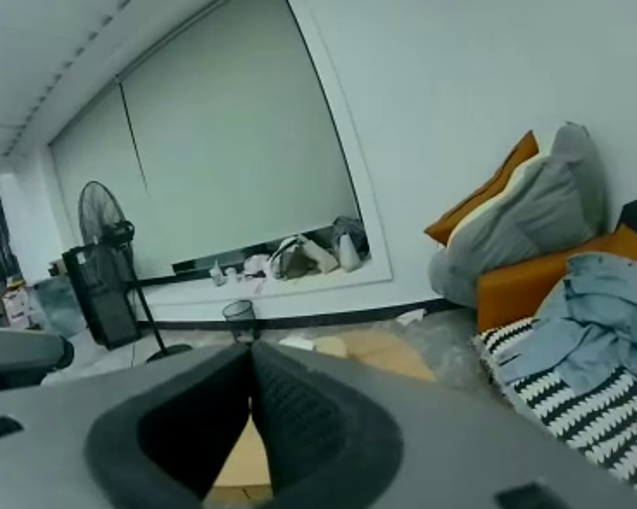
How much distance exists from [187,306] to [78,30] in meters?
2.696

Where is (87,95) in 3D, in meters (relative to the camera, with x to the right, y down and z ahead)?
(-2.280, -1.605, 1.664)

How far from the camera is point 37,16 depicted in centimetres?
69.8

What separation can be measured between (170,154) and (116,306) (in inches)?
61.30

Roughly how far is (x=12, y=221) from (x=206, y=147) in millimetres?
4323

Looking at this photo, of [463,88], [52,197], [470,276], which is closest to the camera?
[470,276]

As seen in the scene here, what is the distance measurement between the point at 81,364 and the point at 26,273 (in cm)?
313.7

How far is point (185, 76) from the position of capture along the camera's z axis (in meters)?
1.594

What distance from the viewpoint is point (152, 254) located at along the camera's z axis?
7.265ft

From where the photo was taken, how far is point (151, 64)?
157.9 centimetres

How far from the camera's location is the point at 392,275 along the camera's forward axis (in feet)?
5.404

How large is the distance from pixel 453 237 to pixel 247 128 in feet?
4.922

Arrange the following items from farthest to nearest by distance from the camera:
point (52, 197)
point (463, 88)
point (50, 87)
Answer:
1. point (52, 197)
2. point (50, 87)
3. point (463, 88)

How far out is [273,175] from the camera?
1793mm

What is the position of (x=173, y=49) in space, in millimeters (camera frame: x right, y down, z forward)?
(-1108, -1695, 1517)

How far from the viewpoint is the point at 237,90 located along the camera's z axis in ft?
5.256

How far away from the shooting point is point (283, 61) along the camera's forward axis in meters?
1.502

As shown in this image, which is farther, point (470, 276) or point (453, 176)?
point (453, 176)

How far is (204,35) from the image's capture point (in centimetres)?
146.0

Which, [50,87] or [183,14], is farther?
[50,87]

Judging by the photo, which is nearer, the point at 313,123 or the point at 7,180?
the point at 313,123

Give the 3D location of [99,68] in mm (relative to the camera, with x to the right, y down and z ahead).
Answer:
(-1884, -1672, 1427)

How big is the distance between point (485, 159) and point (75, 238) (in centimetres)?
420.5
